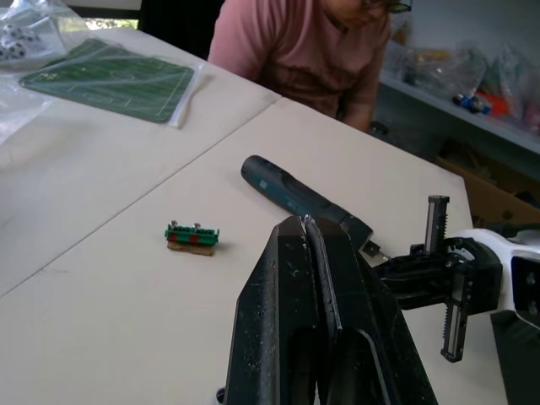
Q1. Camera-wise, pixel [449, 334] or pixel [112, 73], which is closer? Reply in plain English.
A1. Pixel [449, 334], by the look of it.

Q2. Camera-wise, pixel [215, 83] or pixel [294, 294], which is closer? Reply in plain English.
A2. Pixel [294, 294], by the look of it.

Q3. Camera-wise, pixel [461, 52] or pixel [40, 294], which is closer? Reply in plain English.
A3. Pixel [40, 294], by the look of it.

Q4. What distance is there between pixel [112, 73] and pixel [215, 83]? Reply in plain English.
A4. Roughly 168 millimeters.

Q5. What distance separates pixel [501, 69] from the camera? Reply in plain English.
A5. Somewhere near 1205 millimeters.

